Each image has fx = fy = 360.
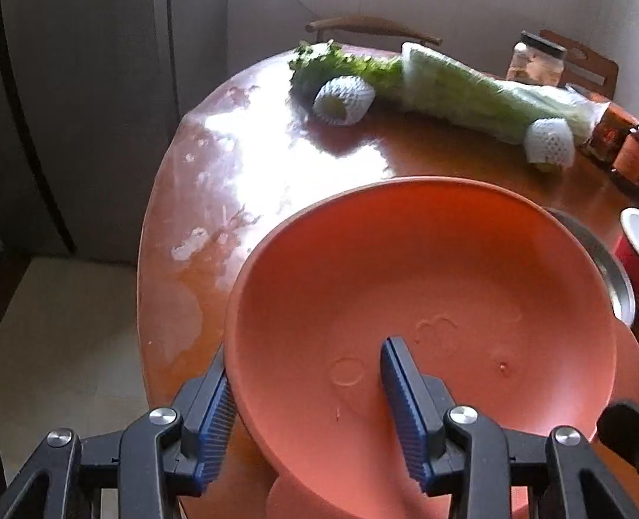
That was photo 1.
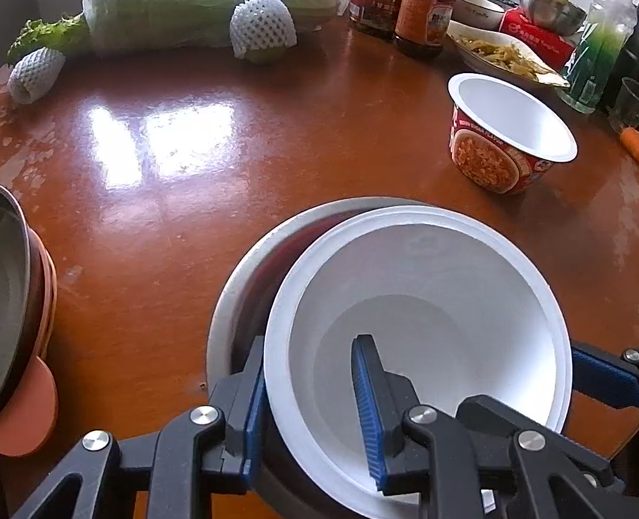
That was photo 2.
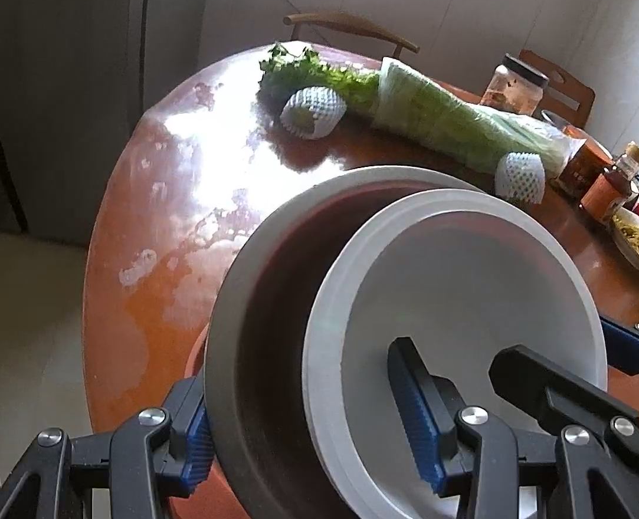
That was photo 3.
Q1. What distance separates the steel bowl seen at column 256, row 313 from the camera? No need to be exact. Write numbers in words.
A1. Ten centimetres.

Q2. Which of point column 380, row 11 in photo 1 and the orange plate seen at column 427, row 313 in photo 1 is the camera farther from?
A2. Point column 380, row 11 in photo 1.

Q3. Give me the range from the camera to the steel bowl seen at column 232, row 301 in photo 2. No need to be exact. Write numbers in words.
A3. Thirteen centimetres.

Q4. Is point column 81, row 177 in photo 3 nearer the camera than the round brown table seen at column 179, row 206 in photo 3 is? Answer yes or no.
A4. No.

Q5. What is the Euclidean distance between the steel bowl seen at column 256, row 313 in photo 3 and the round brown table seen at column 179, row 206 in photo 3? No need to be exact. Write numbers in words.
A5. Nineteen centimetres.

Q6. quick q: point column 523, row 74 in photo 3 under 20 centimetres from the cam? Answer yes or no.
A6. No.

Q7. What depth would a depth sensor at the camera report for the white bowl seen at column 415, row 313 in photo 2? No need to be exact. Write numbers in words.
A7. Fifteen centimetres.

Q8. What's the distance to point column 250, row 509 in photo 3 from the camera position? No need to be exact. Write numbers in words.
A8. Seven centimetres.

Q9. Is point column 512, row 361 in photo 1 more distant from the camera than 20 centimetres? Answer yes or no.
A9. No.

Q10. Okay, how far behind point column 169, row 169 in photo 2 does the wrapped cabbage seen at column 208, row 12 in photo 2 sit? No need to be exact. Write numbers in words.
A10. Six centimetres.

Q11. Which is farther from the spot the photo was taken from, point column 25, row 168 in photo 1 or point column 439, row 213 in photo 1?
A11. Point column 25, row 168 in photo 1.

